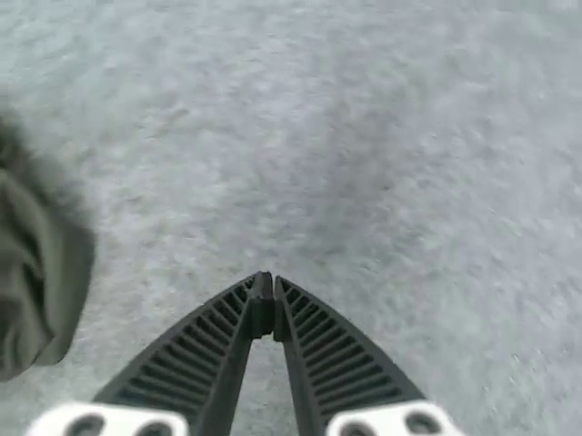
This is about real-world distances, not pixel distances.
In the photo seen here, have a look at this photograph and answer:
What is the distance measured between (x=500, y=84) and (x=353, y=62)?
0.104 m

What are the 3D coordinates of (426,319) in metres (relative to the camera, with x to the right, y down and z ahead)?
(0.076, 0.061, 0.247)

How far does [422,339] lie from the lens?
0.801 feet

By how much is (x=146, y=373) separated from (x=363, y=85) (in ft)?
0.803

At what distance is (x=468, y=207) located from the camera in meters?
0.265

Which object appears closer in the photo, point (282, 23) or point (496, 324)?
point (496, 324)

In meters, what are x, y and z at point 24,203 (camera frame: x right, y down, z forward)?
(-0.154, -0.008, 0.229)

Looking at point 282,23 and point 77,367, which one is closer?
point 77,367

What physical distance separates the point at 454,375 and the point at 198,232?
0.573ft

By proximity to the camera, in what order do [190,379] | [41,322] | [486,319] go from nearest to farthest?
[190,379] → [41,322] → [486,319]

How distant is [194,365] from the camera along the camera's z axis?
9.2cm

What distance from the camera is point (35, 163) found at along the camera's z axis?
0.266 metres

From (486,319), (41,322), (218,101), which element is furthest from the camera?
(218,101)

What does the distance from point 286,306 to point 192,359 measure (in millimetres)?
32

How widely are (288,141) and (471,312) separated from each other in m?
0.157

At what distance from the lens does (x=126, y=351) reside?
23.9 centimetres

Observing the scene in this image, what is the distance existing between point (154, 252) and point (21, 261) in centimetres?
7.1

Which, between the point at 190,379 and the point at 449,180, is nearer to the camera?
the point at 190,379

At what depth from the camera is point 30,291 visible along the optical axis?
0.753 ft

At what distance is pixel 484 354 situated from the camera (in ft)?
0.798

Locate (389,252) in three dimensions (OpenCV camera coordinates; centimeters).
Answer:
(5.6, 2.1, 25.6)

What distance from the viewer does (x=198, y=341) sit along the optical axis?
0.100 m

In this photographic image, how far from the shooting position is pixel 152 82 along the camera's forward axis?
281 mm
